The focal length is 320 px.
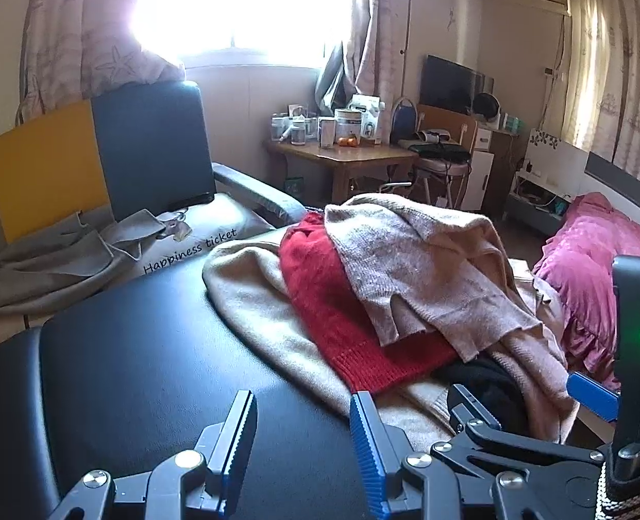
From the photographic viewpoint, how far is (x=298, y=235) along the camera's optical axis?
1.619ft

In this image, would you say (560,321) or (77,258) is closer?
(560,321)

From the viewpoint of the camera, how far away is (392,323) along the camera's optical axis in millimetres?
348

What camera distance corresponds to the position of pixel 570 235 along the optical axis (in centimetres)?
97.6

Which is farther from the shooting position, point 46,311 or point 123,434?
point 46,311

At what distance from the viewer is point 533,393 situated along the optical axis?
0.947ft

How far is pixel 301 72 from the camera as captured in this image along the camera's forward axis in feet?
4.47

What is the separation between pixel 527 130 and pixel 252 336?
2.74 meters

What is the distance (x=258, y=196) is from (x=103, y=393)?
659mm

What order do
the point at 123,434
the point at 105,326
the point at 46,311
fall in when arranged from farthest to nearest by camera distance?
the point at 46,311 → the point at 105,326 → the point at 123,434

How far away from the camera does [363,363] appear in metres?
0.34

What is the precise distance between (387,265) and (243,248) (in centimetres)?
23.8

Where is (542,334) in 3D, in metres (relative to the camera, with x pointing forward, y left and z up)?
(0.348, -0.305, -0.087)

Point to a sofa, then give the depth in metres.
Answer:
[52, 161], 0.672 metres

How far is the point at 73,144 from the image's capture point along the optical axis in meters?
0.71

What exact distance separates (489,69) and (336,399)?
2849mm

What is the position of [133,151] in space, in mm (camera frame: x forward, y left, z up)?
(833, 565, 361)

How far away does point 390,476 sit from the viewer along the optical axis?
0.217 ft
